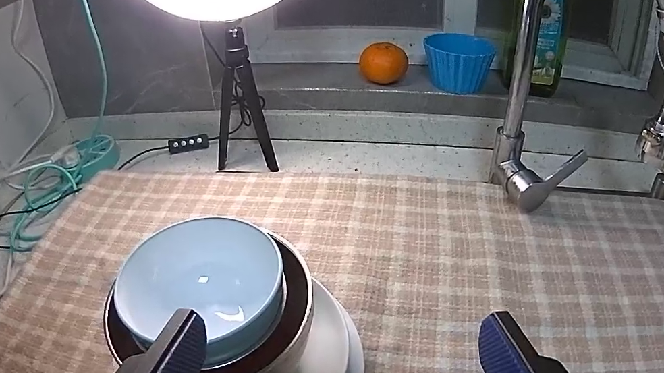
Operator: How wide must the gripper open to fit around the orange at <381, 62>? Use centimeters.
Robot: About 7.5 centimeters
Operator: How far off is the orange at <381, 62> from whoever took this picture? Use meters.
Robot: About 0.594 meters
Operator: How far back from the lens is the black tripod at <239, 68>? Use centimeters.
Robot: About 52.3 centimeters
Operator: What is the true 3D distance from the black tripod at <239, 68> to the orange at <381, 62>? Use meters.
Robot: About 0.210 meters
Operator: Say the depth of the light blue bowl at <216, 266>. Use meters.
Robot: About 0.271 meters
